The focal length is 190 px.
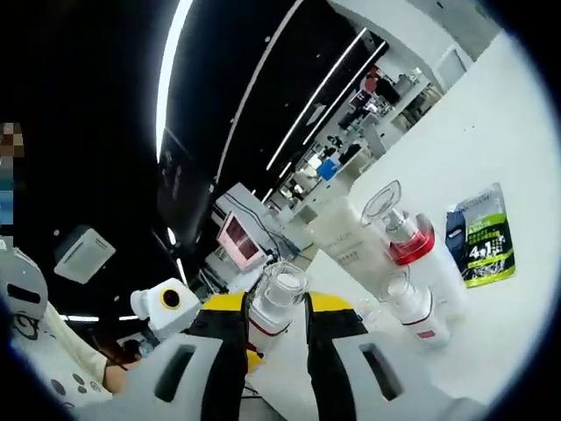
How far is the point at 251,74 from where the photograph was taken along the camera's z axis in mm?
2290

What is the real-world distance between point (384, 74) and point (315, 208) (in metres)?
4.638

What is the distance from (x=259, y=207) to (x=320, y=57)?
393.9cm

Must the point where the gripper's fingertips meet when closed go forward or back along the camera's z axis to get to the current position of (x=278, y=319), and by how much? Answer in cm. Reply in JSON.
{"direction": "back", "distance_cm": 2.7}

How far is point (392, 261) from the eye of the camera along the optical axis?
0.127 meters

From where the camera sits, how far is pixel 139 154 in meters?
1.945

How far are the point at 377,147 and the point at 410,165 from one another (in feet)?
4.945

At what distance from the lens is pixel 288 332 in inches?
15.41

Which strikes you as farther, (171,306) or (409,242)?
(171,306)

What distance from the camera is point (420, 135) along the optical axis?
1.828 ft

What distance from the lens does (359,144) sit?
2266 mm

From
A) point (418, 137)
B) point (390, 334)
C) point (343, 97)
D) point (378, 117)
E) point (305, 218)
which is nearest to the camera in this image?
point (390, 334)

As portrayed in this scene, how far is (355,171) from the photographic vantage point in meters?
2.674

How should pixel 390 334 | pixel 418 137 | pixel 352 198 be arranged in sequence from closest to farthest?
pixel 390 334, pixel 418 137, pixel 352 198

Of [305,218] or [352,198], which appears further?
[305,218]

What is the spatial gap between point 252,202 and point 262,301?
4774 mm

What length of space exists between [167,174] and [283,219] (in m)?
3.173

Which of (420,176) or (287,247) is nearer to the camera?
(420,176)

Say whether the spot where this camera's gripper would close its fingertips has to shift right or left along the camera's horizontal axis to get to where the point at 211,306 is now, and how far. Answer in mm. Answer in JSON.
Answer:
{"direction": "left", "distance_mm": 46}

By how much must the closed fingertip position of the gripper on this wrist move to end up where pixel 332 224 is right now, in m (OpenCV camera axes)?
(0.033, -0.044, 0.019)

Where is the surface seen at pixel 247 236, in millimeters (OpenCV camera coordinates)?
(-118, 99, 720)

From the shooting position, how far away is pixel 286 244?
4.143m

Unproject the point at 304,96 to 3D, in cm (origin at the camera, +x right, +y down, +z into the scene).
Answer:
(64.9, -276.0, 385.1)

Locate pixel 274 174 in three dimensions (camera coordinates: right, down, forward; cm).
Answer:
(-9.0, -109.5, 556.1)

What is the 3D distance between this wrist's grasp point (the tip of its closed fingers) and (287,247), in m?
4.079

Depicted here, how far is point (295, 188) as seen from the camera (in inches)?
193.58

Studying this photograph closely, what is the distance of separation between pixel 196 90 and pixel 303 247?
3.486 meters
